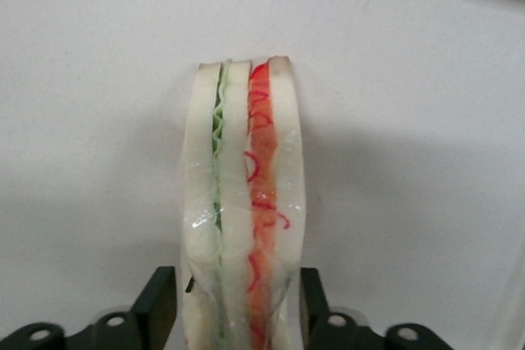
For a straight-on approach to the sandwich seen at x=245, y=215, what lateral and vertical repositioning does the gripper need first in mm? Digits only. Use signs: + is right and up.

(3, 33)

How far apart are the fingertips and the cream tray seen at x=425, y=116 in mm? Digits only.

133

